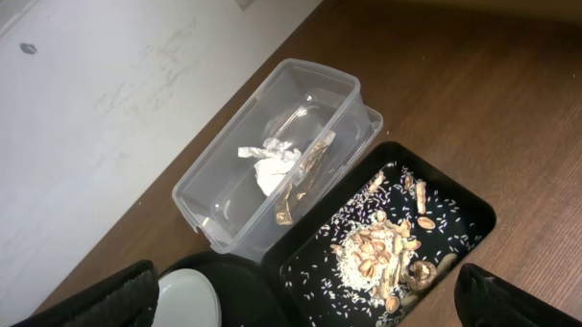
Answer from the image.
> Tell me the distance from the viewpoint to the black tray at (302,251). Measure in centimetres. Tell me briefly.
Its depth is about 47.1cm.
> lateral delta fingertips to the black tray at (302,251)
Measure in centimetres. Tell me briefly.
Should be 0.6cm left.
